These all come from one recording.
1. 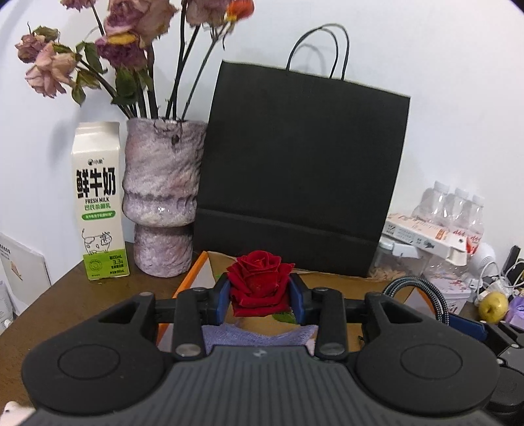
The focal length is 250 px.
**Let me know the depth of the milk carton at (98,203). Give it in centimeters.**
28.1 centimetres

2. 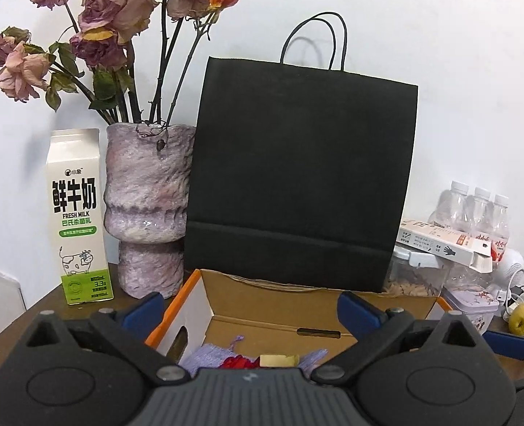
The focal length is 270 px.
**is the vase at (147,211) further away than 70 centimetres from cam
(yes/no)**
no

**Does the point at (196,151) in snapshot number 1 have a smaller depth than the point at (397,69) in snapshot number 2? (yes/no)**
yes

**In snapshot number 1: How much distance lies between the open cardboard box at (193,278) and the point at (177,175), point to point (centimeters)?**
13.3 centimetres

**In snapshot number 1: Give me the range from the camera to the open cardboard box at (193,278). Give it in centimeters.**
26.8 centimetres

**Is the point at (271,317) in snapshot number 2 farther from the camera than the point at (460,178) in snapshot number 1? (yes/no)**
no

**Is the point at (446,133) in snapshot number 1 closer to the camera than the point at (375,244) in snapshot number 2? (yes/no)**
no

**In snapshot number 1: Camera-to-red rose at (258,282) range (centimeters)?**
13.8 centimetres

